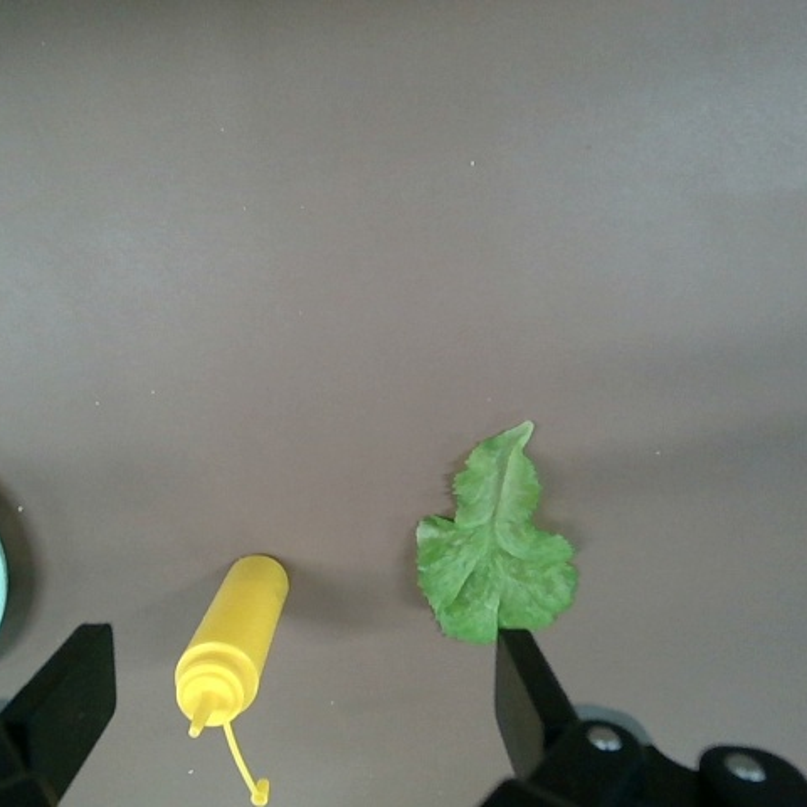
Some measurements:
Which of the yellow squeeze bottle at (221, 664) or the leaf does not have the other one to its right, from the camera's view?
the leaf
A person stands opposite the camera, facing it. Is 'reach right from the leaf' the right advice for getting the yellow squeeze bottle at (221, 664)?
yes
